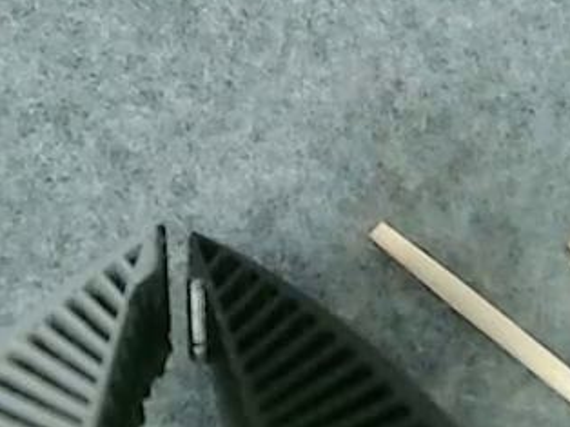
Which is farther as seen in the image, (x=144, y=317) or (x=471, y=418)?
(x=471, y=418)

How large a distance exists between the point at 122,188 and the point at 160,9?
1.51 inches

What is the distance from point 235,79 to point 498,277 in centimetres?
7.0

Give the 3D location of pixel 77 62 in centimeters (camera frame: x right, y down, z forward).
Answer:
(-4.1, -3.0, 16.0)

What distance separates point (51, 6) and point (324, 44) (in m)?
0.057

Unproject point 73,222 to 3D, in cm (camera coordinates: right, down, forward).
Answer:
(-4.0, 0.2, 15.6)

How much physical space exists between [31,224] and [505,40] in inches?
4.42

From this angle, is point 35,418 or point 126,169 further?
point 126,169

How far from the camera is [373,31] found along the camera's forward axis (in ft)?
0.586

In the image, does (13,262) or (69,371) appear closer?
(69,371)

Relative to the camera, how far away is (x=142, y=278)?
0.115 metres

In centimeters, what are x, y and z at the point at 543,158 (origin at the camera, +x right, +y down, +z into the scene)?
(5.8, -1.2, 18.6)

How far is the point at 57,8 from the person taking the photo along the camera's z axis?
16.1cm

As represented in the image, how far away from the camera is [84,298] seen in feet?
0.362

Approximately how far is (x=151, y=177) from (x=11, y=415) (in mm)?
76

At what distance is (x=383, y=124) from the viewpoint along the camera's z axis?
0.176 m

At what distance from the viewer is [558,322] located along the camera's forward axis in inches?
7.10

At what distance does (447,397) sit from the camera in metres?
0.171

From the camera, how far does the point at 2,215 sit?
0.500ft

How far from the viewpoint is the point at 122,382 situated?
0.330 ft
